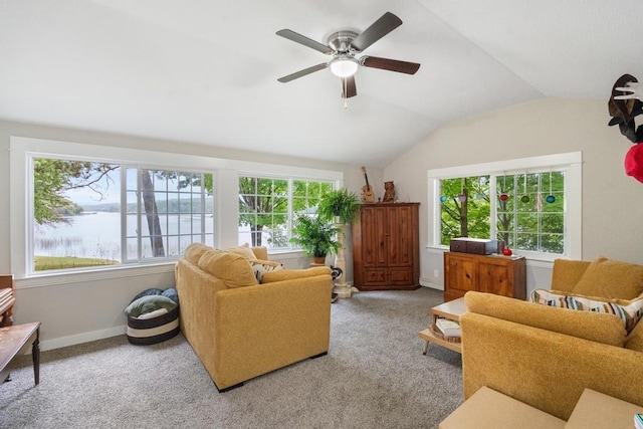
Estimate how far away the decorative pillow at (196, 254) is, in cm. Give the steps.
Edge pixels: (182, 257), (212, 248)
Physical span ≈ 31.1 cm
Apparent span = √((212 − 182)² + (257 − 248)²) = 31 px
Focal length ≈ 290 px
Depth = focal length × physical span / apparent span = 290 × 31.1 / 31 = 290.9 cm
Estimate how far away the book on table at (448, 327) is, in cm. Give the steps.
Edge pixels: (435, 325), (461, 332)
Physical span ≈ 22.2 cm
Apparent span = √((461 − 435)² + (332 − 325)²) = 27 px
Depth = focal length × physical span / apparent span = 290 × 22.2 / 27 = 238.4 cm
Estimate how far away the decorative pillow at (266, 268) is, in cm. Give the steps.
Edge pixels: (255, 277), (282, 264)
Physical span ≈ 27.5 cm
Apparent span = √((282 − 255)² + (277 − 264)²) = 30 px
Depth = focal length × physical span / apparent span = 290 × 27.5 / 30 = 265.8 cm
